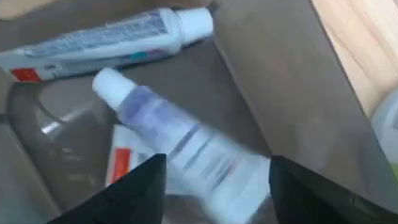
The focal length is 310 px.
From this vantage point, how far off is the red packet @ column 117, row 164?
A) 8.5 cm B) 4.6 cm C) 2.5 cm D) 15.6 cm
D
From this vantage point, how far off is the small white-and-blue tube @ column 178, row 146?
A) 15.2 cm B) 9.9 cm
A
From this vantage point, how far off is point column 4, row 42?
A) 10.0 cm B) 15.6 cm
B
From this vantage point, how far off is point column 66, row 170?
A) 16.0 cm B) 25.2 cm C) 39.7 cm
A
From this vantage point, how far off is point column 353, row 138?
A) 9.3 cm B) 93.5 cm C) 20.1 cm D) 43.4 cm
C
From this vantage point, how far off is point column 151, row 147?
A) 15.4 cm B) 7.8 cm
A
